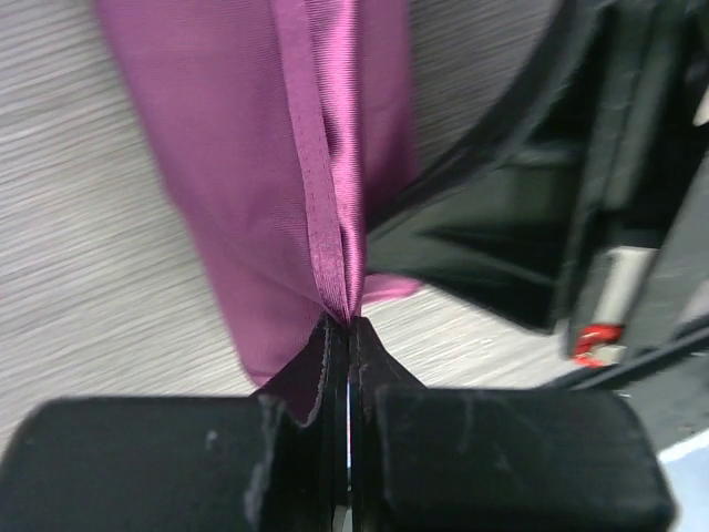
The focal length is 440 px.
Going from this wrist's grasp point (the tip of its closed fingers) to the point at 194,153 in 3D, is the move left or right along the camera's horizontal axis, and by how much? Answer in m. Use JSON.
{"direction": "left", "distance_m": 0.045}

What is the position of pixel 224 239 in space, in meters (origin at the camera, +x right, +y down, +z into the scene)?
(-0.043, -0.009, 0.143)

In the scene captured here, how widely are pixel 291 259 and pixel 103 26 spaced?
0.278 feet

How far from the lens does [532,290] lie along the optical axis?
0.467 feet

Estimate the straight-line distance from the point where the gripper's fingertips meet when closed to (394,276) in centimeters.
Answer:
3.6

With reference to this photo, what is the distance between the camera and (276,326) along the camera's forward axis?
0.161m

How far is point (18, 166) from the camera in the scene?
0.442 feet

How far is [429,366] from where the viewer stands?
236 millimetres

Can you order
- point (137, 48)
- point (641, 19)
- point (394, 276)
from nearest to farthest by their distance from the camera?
point (641, 19) < point (137, 48) < point (394, 276)

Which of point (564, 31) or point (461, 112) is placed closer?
point (564, 31)

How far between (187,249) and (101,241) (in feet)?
0.096

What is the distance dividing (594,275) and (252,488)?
0.100 metres

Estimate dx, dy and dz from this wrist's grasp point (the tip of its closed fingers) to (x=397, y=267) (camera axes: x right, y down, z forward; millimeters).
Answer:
(19, -18, 15)

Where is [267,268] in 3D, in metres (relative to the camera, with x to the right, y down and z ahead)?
(-0.028, 0.000, 0.140)

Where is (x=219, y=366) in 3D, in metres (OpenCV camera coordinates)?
(-0.061, 0.044, 0.196)

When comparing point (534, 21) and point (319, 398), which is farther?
point (534, 21)

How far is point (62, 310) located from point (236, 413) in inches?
6.46

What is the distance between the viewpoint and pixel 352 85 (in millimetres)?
120

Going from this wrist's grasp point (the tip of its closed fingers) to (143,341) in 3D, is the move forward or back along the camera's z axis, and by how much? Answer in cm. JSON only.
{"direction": "forward", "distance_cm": 2.9}

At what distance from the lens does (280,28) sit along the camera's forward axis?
0.115 meters

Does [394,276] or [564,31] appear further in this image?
[394,276]

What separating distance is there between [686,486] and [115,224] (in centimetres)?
54.5

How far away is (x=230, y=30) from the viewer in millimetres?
120

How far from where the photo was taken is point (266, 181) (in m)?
0.125

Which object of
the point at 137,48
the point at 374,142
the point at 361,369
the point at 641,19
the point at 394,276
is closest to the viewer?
the point at 641,19

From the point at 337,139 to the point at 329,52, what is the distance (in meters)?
0.022

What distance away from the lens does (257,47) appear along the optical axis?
0.398 feet
